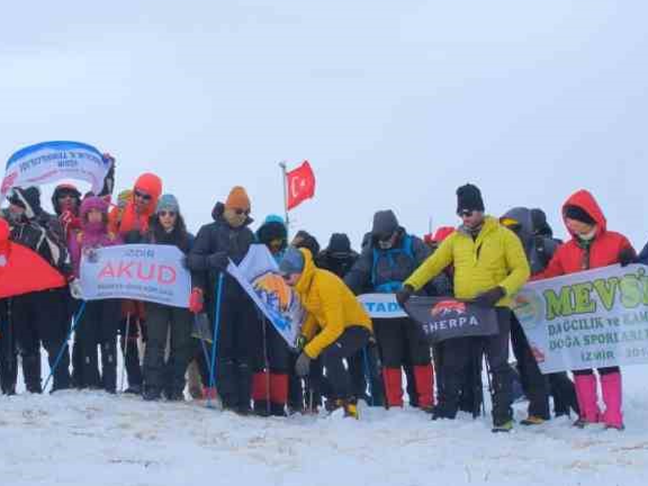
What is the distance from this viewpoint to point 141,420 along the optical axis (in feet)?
27.8

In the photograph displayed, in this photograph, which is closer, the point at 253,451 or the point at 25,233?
the point at 253,451

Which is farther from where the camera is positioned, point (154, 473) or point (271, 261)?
point (271, 261)

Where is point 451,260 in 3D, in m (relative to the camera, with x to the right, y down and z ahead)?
(1.15, 0.16, 10.73)

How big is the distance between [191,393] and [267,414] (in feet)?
5.78

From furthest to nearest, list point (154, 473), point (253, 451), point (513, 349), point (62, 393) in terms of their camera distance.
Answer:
point (513, 349) → point (62, 393) → point (253, 451) → point (154, 473)

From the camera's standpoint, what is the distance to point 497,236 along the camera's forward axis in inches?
410

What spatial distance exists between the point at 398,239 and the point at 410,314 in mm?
1661

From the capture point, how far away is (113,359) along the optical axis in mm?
11291

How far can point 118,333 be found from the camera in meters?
11.6

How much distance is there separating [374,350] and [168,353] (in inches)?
102

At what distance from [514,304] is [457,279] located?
857mm

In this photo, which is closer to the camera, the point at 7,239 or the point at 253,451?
the point at 253,451

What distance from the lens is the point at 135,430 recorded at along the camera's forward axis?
24.9ft

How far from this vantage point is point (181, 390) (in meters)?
10.8

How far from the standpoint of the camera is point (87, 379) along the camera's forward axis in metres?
11.1

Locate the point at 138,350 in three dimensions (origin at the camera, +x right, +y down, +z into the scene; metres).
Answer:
(-1.95, 1.14, 11.85)

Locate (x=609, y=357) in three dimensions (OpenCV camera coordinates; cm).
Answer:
(251, 102, 1060)

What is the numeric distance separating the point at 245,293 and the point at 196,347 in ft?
3.08

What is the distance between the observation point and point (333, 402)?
1124cm

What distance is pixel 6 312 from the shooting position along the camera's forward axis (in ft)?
36.4

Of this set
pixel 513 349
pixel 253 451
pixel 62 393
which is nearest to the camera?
pixel 253 451

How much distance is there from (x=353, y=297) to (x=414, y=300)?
0.64 meters
